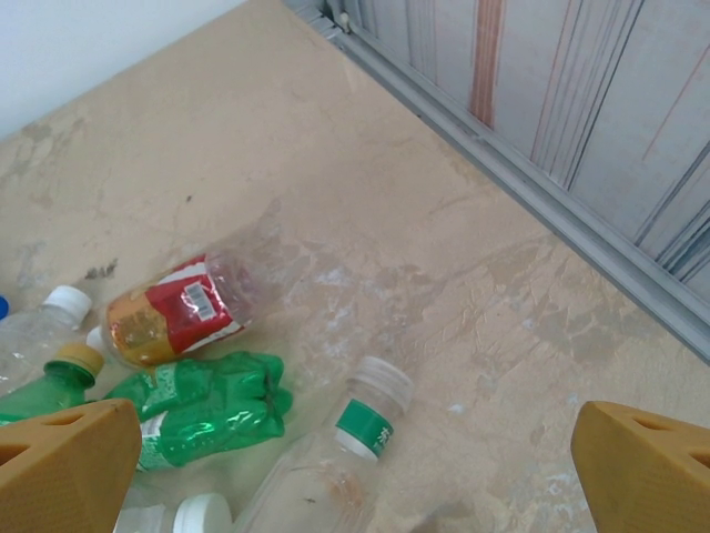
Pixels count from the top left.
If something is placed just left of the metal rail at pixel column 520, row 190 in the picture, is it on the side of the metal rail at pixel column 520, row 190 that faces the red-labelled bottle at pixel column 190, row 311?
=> Yes
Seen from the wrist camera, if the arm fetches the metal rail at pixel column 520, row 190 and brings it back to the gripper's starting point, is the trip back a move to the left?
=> Yes
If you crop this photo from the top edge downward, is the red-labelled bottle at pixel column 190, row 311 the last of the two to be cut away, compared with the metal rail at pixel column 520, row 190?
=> Yes
